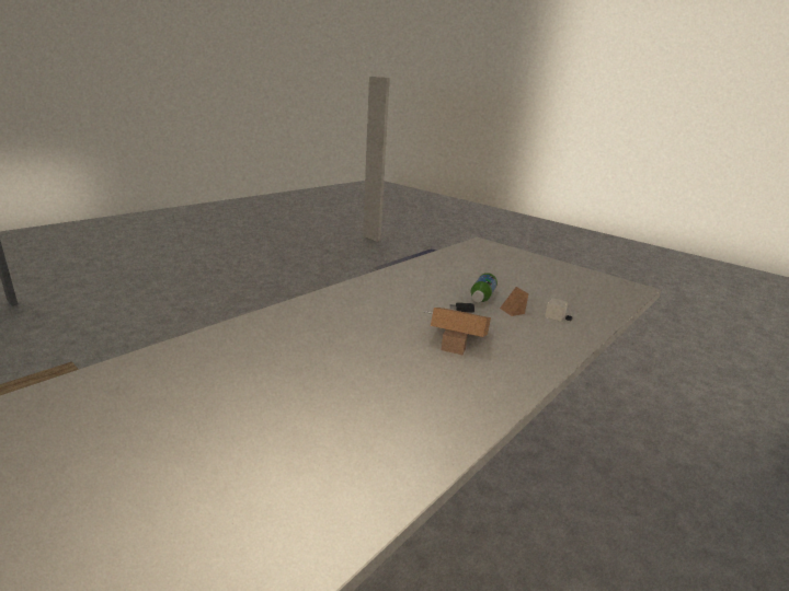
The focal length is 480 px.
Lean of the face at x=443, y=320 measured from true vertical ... 24°
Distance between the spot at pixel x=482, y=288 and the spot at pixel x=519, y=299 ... 10.5 cm
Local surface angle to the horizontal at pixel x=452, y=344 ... 90°
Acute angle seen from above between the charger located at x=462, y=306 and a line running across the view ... 0°
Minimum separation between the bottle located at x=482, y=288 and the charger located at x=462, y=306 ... 1.6 cm
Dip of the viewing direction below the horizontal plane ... 24°
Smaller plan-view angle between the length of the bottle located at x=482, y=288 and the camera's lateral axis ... 67°
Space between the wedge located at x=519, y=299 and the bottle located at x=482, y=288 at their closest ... 4.0 cm
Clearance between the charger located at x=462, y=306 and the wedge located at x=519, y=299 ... 7.8 cm
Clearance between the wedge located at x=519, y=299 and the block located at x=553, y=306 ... 5.3 cm
